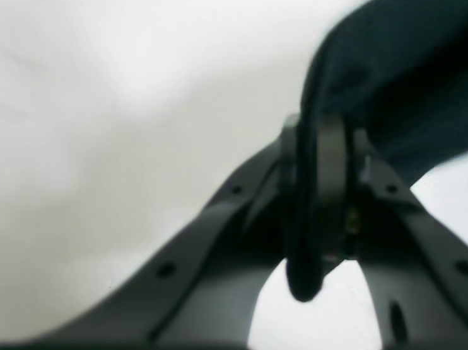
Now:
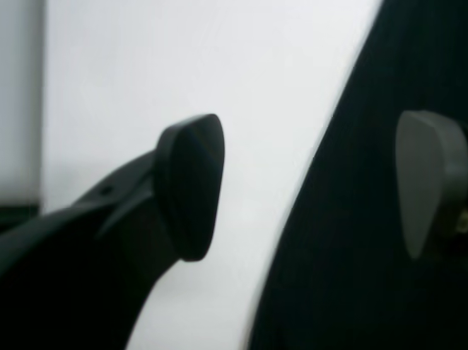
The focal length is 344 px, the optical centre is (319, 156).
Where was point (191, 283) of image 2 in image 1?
out of view
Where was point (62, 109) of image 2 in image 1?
out of view
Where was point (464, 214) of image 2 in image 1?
on the gripper
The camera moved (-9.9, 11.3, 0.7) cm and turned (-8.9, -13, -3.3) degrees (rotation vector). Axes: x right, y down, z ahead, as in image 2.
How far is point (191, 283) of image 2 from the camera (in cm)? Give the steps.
Match in image 1: out of view, so can't triangulate
Estimated depth ≈ 25.8 cm
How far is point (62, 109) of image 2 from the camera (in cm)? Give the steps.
Match in image 1: out of view, so can't triangulate
Estimated depth ≈ 31.9 cm
